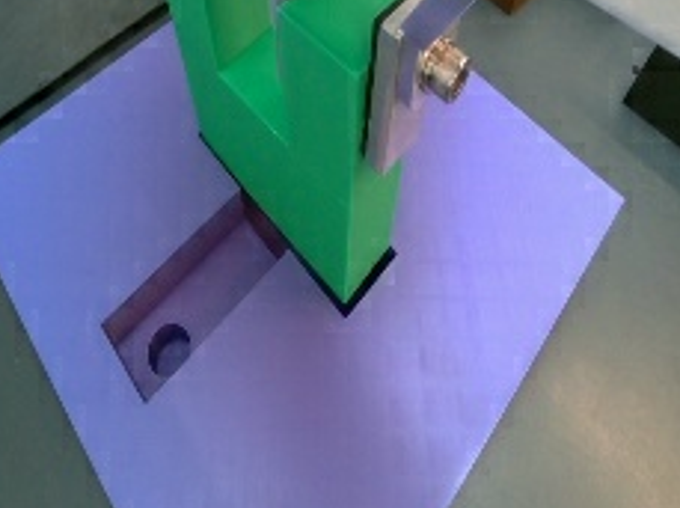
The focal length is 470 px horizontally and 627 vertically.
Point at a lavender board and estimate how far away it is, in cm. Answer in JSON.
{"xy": [298, 435], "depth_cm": 17.4}
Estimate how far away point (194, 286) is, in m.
0.22
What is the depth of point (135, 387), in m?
0.18
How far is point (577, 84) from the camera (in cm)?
33.1
